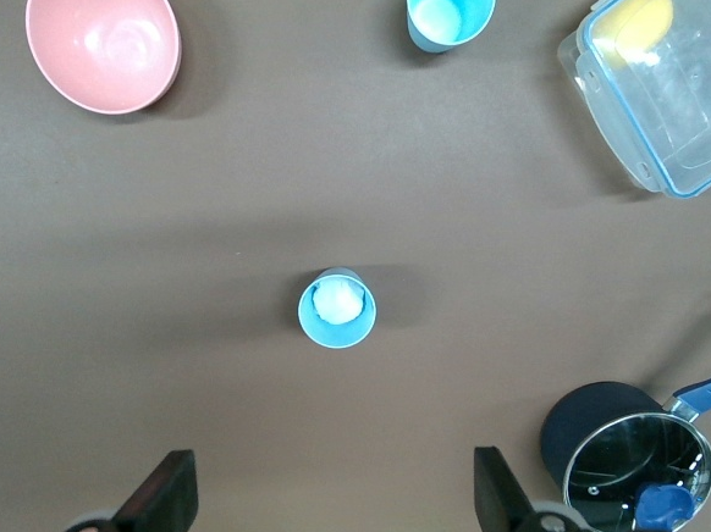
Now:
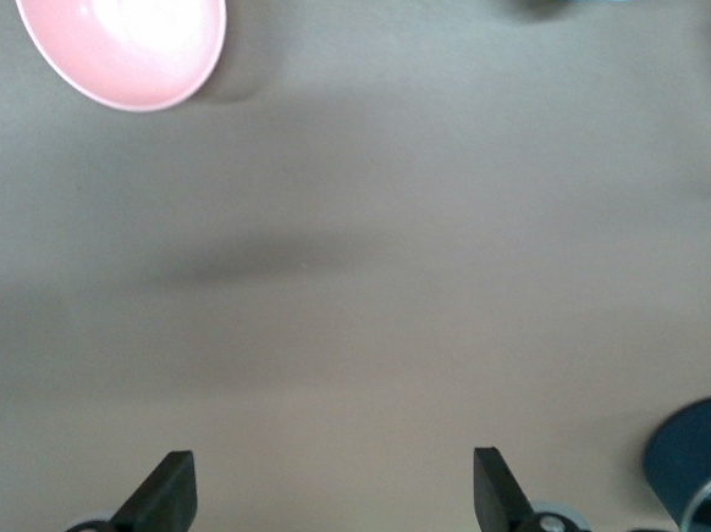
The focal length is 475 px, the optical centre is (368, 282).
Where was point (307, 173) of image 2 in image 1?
[241, 176]
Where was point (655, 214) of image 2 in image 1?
[520, 217]
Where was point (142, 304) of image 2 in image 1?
[98, 284]
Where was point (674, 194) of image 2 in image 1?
[533, 202]
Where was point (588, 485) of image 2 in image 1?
hidden
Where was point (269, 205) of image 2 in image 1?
[210, 201]
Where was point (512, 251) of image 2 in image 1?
[408, 246]
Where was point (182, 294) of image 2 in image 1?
[134, 276]
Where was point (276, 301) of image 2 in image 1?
[213, 284]
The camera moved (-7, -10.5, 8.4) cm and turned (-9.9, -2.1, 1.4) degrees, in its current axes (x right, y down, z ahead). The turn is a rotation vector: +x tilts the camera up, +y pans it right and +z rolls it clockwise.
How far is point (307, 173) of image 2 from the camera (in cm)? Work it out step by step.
In image 1: (241, 176)
Lens distortion: small
Corrected for the turn = (241, 176) rotated by (9.9, 2.1, -1.4) degrees = (249, 90)
Disparity in y = 90 − 173 = -83 px
Pixels from centre = 90 − 282 = -192 px
Depth = (focal length × move down − pixels from centre × move ahead) ÷ disparity = (475 × (-10.5) − (-192) × 8.4) ÷ (-83) = (-4987.5 − (-1612.8)) ÷ (-83) = -3374.7 ÷ (-83) = 40.7 cm
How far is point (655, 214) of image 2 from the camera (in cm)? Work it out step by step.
In image 1: (520, 217)
Lens distortion: small
Corrected for the turn = (520, 217) rotated by (9.9, 2.1, -1.4) degrees = (543, 125)
Disparity in x = 543 − 655 = -112 px
Pixels from centre = 543 − 368 = 175 px
Depth = (focal length × move right − pixels from centre × move ahead) ÷ disparity = (475 × (-7) − 175 × 8.4) ÷ (-112) = (-3325 − 1470) ÷ (-112) = -4795 ÷ (-112) = 42.8 cm
